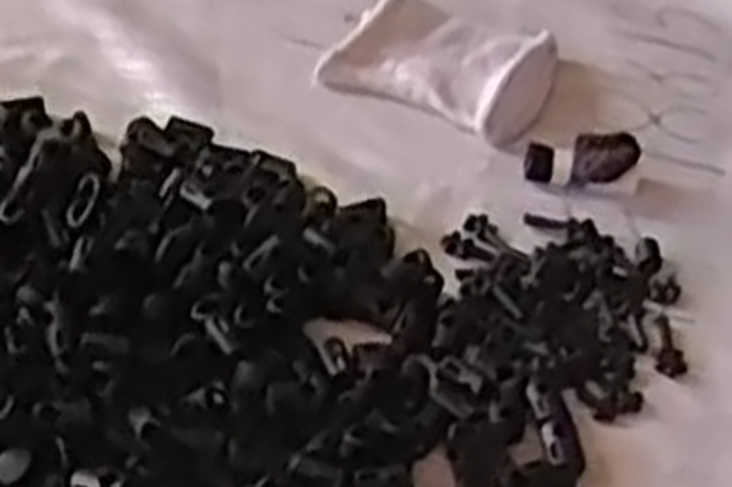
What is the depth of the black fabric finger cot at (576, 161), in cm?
53.0
